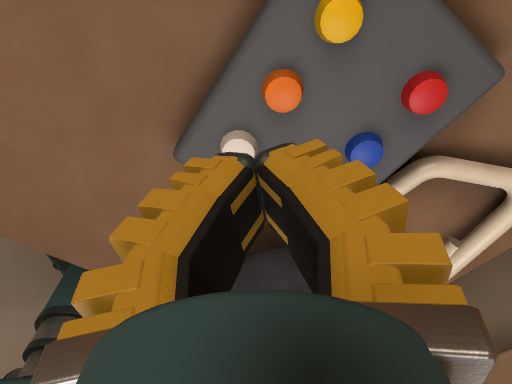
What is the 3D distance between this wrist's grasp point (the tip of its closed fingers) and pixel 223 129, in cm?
16.6

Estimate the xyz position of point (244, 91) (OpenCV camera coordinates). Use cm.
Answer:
(-0.9, -7.9, 25.2)

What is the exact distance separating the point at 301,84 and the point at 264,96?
0.029m

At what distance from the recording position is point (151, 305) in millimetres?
68

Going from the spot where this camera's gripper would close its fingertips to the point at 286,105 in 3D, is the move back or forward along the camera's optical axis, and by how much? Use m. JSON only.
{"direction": "forward", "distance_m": 0.128}

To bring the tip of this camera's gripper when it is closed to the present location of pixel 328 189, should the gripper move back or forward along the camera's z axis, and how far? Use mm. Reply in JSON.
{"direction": "back", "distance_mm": 30}

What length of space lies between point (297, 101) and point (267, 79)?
2.8 centimetres

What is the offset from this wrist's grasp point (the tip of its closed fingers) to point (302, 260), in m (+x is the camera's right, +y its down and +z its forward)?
(0.012, 0.019, -0.020)

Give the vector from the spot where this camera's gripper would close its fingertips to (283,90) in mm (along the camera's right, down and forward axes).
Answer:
(19, -78, 121)

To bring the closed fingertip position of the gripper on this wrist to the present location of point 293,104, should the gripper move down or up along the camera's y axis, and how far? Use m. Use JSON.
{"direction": "up", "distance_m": 0.069}

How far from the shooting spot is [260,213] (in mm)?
121

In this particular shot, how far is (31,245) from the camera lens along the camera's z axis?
15.84 inches

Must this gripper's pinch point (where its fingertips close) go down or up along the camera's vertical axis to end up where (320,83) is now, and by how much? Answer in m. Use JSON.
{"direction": "up", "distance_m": 0.086}

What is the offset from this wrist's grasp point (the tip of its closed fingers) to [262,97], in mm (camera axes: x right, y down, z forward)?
(3, -77, 137)

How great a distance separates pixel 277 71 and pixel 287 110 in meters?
0.030

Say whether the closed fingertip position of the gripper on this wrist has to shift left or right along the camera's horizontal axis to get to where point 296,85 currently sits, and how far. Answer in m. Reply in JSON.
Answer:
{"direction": "right", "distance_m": 0.028}

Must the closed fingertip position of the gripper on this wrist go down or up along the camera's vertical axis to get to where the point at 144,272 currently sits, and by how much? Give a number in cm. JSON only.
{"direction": "down", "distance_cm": 1.7}

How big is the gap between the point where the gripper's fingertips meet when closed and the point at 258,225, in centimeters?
1.1

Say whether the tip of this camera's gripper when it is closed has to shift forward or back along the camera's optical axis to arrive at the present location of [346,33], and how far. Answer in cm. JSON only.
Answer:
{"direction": "forward", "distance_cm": 9.7}

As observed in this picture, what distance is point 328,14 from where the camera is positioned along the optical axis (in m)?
0.208
